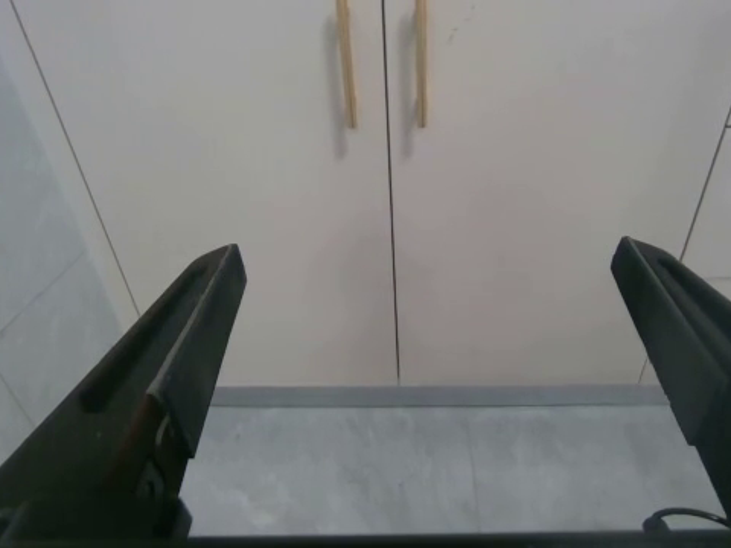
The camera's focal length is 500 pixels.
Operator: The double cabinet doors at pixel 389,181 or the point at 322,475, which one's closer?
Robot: double cabinet doors at pixel 389,181
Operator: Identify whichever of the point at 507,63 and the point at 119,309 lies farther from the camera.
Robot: point at 119,309
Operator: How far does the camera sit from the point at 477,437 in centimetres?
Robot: 86.3
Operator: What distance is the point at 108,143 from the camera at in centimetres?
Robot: 59.9
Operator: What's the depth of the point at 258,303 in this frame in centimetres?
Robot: 73.5
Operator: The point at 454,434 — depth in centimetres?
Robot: 87.1
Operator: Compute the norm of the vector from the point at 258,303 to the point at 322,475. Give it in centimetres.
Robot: 32.3
